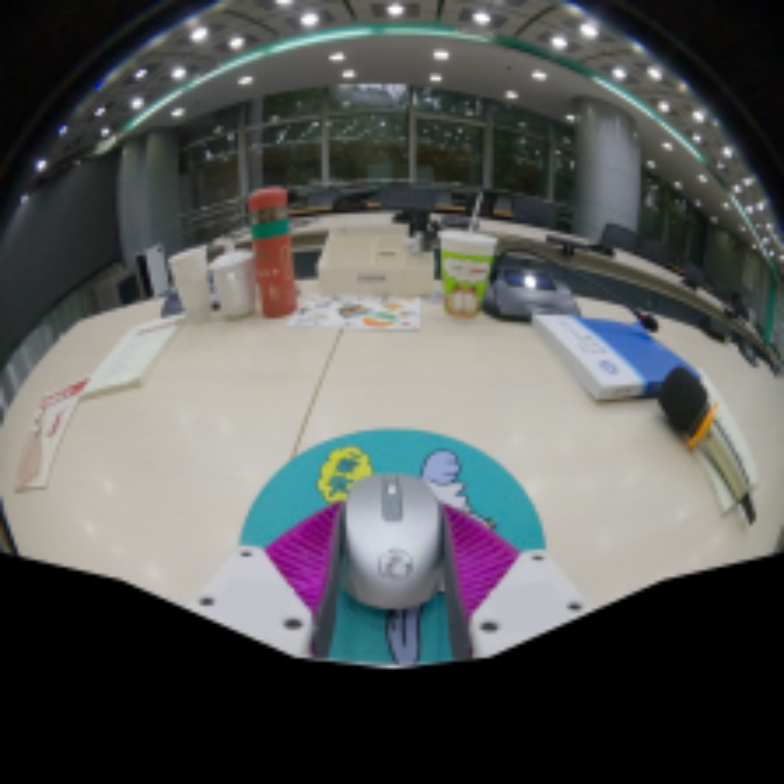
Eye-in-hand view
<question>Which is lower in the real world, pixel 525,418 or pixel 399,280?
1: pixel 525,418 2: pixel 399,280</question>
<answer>1</answer>
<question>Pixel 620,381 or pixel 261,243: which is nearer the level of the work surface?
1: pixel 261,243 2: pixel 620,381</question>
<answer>2</answer>
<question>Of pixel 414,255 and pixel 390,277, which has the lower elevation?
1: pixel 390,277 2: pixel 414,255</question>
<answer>1</answer>
